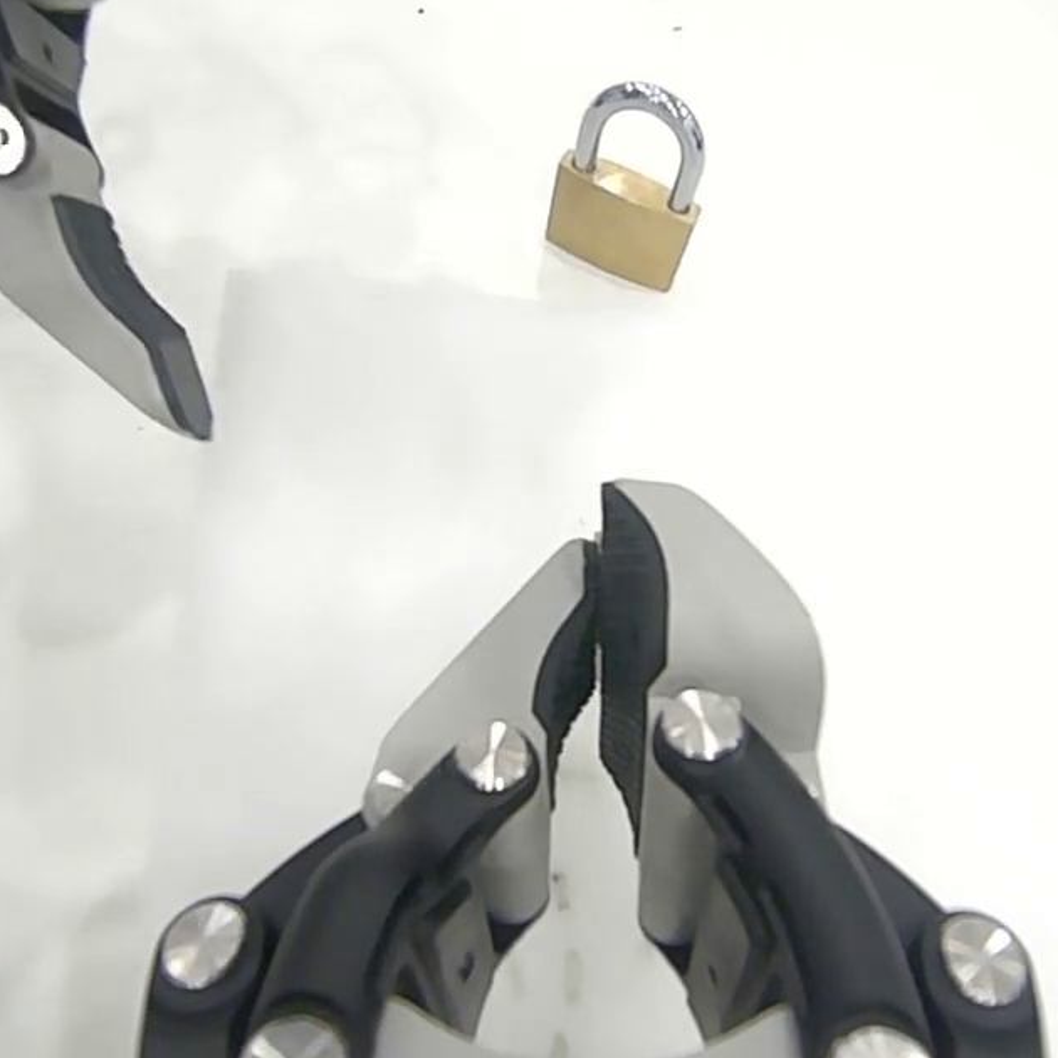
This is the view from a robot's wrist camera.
- Would the padlock @ (x=610, y=215) make it through a 1.8 centimeters-wide passage? True or false?
- false
- Depth estimate for the padlock @ (x=610, y=215), please. Give it in cm.
- It's 24.5 centimeters away.
- Work out how far the silver shackle @ (x=618, y=98) is from the padlock @ (x=610, y=215). Give it in cm.
- About 3.7 centimeters, straight-line.
